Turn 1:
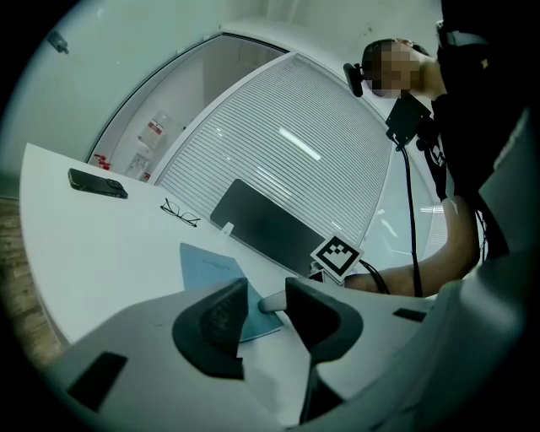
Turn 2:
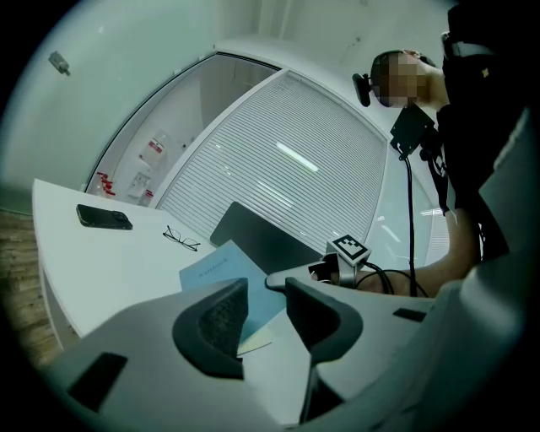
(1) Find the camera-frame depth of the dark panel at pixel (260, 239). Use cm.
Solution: approximately 61.5 centimetres
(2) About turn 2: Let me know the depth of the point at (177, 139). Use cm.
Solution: approximately 153.1 centimetres
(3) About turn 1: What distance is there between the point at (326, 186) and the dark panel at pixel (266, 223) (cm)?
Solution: approximately 43.0 centimetres
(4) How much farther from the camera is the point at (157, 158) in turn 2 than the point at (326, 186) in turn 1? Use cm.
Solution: 52.4 centimetres
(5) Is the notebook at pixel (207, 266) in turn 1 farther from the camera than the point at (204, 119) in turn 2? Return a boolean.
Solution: false
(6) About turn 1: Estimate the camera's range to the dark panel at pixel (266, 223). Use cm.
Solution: approximately 59.8 centimetres
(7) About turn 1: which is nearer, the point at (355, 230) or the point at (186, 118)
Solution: the point at (355, 230)
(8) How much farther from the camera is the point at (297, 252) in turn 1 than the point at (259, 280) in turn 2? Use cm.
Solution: 43.4 centimetres
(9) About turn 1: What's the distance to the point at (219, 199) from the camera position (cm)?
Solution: approximately 62.1 centimetres
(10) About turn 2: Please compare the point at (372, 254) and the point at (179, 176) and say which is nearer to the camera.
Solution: the point at (179, 176)
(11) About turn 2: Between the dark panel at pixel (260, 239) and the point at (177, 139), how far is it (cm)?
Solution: approximately 208.3 centimetres
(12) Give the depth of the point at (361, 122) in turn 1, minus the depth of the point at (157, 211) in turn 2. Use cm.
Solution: 28.3 centimetres
